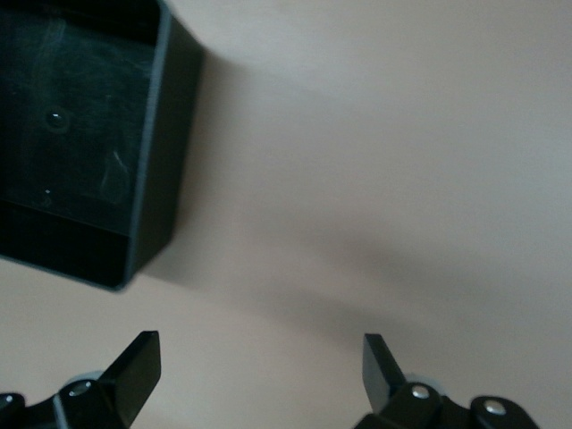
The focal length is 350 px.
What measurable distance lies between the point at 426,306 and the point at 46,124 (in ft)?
1.491

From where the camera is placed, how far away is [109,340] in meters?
0.416

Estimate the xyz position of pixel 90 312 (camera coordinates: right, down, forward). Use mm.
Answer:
(-237, 116, 412)

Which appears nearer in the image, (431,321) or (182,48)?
(182,48)

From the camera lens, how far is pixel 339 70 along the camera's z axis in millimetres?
328

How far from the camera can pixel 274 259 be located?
0.373 m

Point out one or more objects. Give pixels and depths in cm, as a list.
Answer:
- box [80,134]: 37.1 cm

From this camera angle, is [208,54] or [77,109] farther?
[77,109]

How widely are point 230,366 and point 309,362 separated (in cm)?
9.4

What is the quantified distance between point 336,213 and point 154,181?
0.177 meters

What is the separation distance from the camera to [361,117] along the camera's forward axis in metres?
0.334

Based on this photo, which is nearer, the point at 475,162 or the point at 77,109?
the point at 475,162

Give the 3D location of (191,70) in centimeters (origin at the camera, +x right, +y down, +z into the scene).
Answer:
(-8.9, -13.4, 31.6)

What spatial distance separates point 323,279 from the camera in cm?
37.1

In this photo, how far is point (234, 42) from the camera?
33.4 cm

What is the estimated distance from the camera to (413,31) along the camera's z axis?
1.028ft

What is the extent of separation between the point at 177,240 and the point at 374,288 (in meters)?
0.220

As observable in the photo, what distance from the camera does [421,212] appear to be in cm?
34.6
